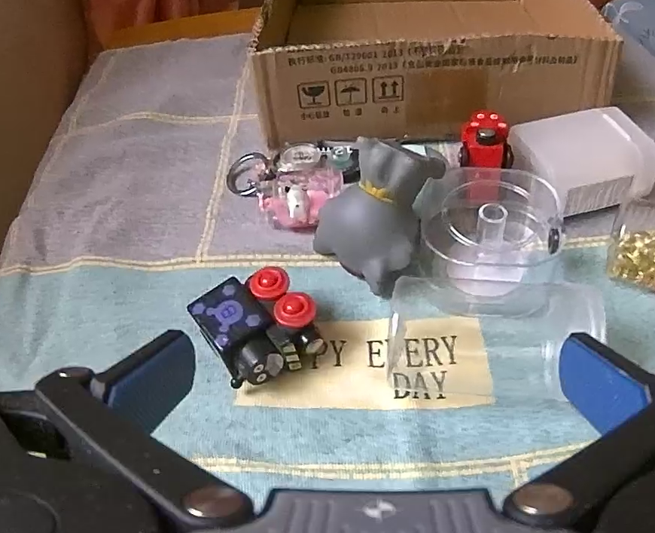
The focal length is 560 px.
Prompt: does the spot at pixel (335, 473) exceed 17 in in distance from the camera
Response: no

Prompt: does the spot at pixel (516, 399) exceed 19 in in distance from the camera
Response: no

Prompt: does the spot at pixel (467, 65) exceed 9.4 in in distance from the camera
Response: yes

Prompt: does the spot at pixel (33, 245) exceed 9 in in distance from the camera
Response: yes

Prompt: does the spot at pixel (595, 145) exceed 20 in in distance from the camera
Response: no

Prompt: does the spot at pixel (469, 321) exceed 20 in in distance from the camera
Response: no

